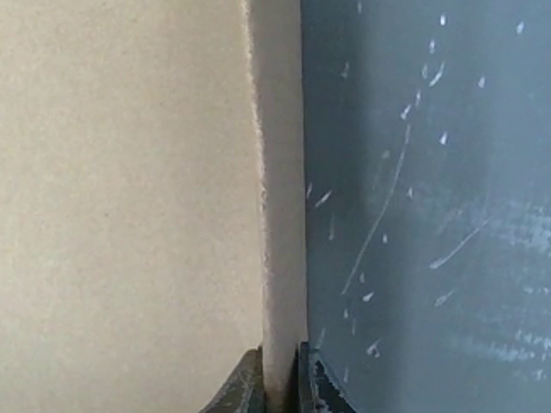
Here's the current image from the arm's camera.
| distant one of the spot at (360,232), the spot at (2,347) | The spot at (2,347) |
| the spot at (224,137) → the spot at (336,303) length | 53 millimetres |
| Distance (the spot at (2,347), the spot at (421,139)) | 135 millimetres |
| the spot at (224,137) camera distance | 178 millimetres |
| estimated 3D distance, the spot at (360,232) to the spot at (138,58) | 74 millimetres |
